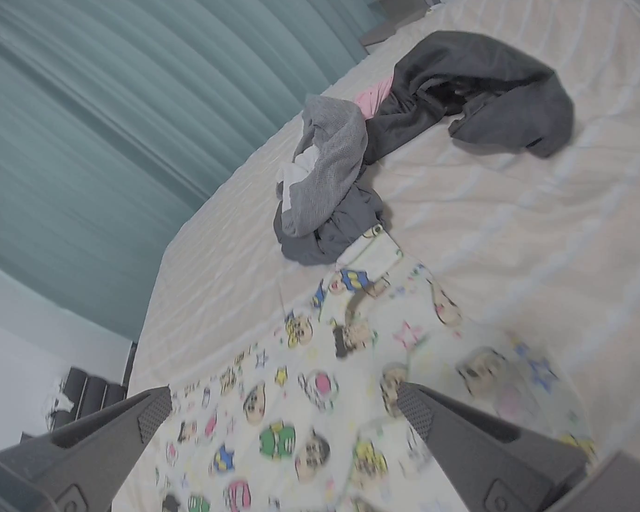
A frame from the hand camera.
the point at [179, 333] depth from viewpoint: 52.8 cm
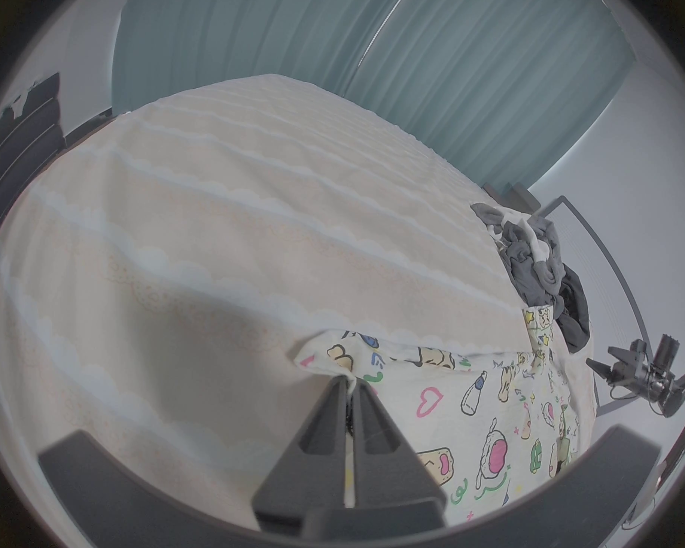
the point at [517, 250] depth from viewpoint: 33.1 cm
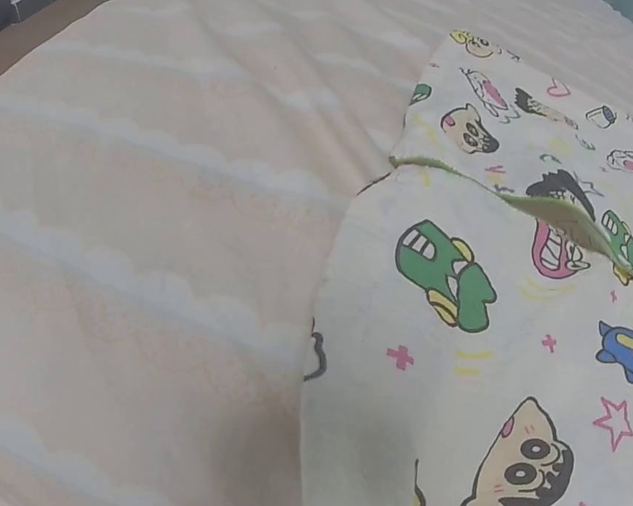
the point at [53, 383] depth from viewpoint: 12.3 cm
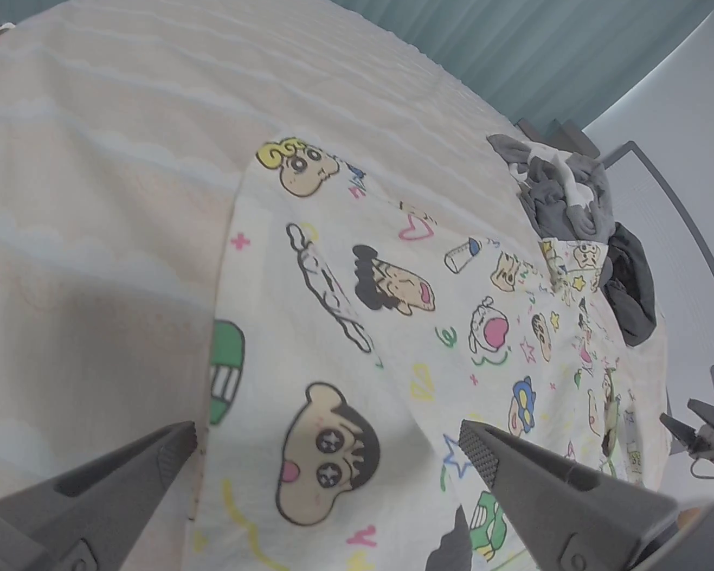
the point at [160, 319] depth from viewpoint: 9.0 cm
